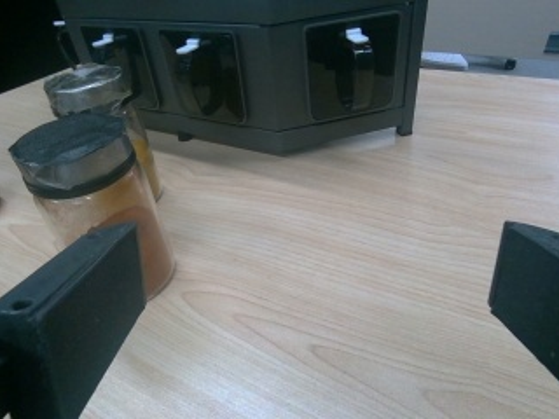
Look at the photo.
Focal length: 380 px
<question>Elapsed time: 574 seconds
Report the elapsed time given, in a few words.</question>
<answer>574 seconds</answer>
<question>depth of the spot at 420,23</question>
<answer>350 mm</answer>
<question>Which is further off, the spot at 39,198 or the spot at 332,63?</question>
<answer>the spot at 332,63</answer>
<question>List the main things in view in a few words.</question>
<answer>two jars, black rack with compartments, table, gripper fingers</answer>
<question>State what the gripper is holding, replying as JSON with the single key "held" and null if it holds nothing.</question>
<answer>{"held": null}</answer>
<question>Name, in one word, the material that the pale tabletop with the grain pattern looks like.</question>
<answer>Wood</answer>
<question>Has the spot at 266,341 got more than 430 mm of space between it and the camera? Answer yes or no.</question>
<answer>no</answer>
